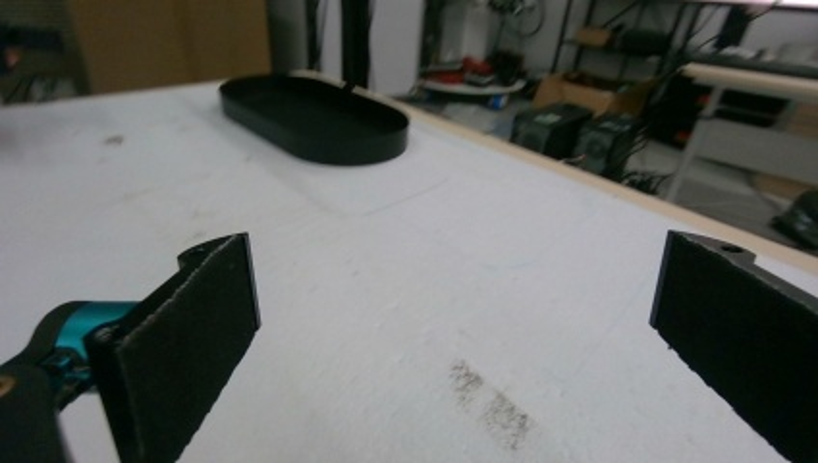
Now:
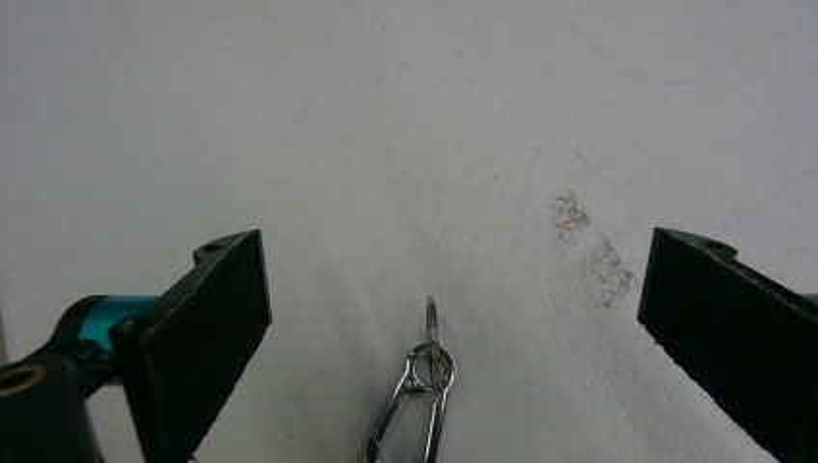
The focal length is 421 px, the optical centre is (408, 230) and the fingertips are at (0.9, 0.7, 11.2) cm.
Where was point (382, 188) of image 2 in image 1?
[307, 390]
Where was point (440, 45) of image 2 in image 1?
[340, 270]
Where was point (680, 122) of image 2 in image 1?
[528, 292]
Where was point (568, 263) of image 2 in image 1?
[474, 419]
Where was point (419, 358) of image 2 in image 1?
out of view
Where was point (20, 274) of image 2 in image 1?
out of view
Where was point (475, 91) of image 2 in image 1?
[373, 299]
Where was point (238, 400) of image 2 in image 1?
out of view
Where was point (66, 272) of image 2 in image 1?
out of view
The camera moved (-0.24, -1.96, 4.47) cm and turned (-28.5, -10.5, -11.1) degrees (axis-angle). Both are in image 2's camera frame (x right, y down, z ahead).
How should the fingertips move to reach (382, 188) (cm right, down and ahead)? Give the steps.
Match in image 1: (307, 390)
Lens distortion: small
Corrected for the turn = (307, 390) rotated by (28.5, 10.5, 11.1) degrees = (383, 159)
Parallax in y = 159 - 188 = -29 px
Pixels from centre = 159 - 230 = -71 px
Depth = (focal length × move down - pixels from centre × move ahead) / parallax = (421 × (-1.96) - (-71) × 4.47) / (-29) = (-825.16 - (-317.37)) / (-29) = -507.79 / (-29) = 17.5 cm
Right of the camera = (x - centre x) × depth / focal length = (382 - 408) × 17.5 / 421 = -1.1 cm
Down from the camera = (y - centre y) × depth / focal length = (188 - 230) × 17.5 / 421 = -1.7 cm
From the fingertips = (right, down, depth) - fingertips = (-1.1, -1.7, 17.5) - (0.9, 0.7, 11.2) = (-2.0, -2.4, 6.3) cm
Between the fingers? no
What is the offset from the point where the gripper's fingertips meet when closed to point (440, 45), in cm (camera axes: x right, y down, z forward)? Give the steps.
Match in image 1: (340, 270)
Lens distortion: small
Corrected for the turn = (340, 270) rotated by (28.5, 10.5, 11.1) degrees = (431, 45)
Parallax in x = 431 - 440 = -9 px, too small to triangulate
Depth ≈ 22.9 cm
Right of the camera = (x - centre x) × depth / focal length = (440 - 408) × 22.9 / 421 = 1.7 cm
Down from the camera = (y - centre y) × depth / focal length = (45 - 230) × 22.9 / 421 = -10.1 cm
From the fingertips = (right, down, depth) - fingertips = (1.7, -10.1, 22.9) - (0.9, 0.7, 11.2) = (0.8, -10.8, 11.7) cm
Between the fingers? no
